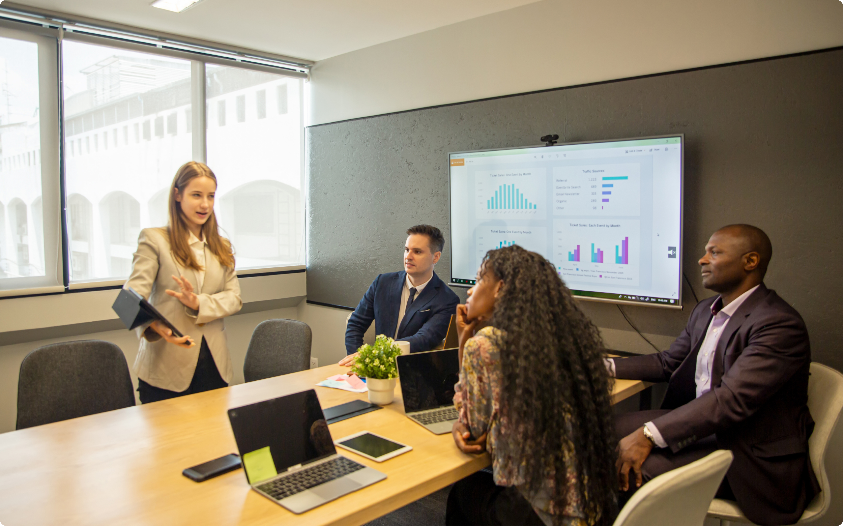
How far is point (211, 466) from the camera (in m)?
1.635
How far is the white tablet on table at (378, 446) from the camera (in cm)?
180.5
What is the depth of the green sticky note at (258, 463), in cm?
155.0
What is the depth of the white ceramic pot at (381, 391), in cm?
223.4
